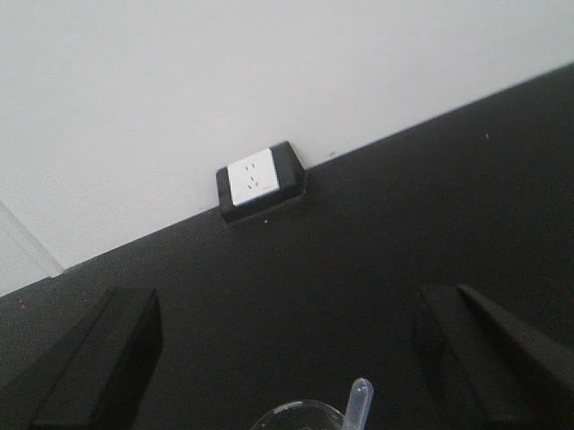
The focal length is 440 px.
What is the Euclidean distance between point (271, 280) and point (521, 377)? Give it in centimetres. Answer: About 48 centimetres
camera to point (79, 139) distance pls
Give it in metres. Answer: About 0.77 metres
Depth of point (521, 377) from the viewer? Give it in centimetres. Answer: About 8 centimetres
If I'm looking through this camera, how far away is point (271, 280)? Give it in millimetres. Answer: About 554 millimetres
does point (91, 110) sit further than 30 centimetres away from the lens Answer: Yes
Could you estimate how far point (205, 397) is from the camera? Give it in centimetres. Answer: About 45 centimetres
